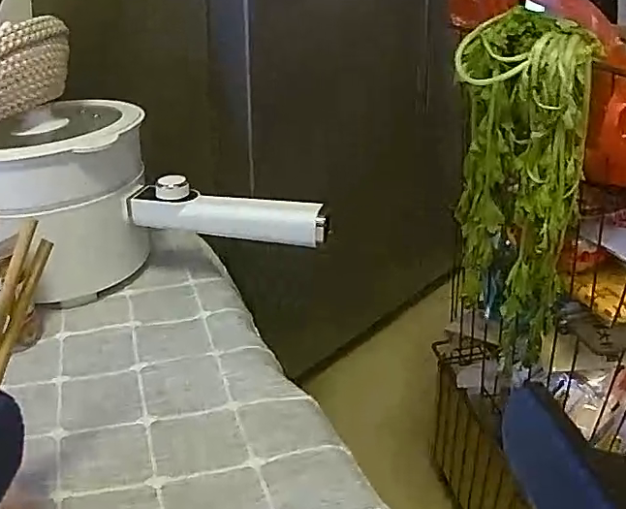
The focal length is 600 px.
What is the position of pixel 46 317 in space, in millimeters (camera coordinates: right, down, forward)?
(-277, 68, 578)

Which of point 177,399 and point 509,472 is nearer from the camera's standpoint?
point 177,399

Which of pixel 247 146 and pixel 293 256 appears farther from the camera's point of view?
pixel 293 256

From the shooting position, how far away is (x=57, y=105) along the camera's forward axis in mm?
633

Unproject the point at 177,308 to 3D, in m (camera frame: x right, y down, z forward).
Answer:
(-0.138, 0.056, 0.599)

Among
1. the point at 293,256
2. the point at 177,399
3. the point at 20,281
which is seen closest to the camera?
the point at 20,281

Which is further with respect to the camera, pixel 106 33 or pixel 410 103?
pixel 410 103

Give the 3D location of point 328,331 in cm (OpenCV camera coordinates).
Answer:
(2.7, 12.6, 98.1)

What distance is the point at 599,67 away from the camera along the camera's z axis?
33.1cm

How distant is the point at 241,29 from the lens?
0.66 meters

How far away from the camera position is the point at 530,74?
1.182 feet

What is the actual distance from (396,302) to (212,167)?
0.51 m

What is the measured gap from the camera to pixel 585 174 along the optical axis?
39.0cm

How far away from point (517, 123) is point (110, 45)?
2.251 ft

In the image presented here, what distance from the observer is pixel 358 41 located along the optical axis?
32.08 inches

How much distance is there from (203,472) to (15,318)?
0.592ft

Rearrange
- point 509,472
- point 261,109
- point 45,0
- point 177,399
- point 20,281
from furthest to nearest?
point 45,0, point 261,109, point 509,472, point 177,399, point 20,281

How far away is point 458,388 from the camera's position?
66.0 cm

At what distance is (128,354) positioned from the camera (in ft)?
1.74

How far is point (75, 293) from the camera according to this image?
0.59 metres

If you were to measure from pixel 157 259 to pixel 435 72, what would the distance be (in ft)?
1.99

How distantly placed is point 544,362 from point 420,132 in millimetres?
618

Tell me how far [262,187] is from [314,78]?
0.537 ft
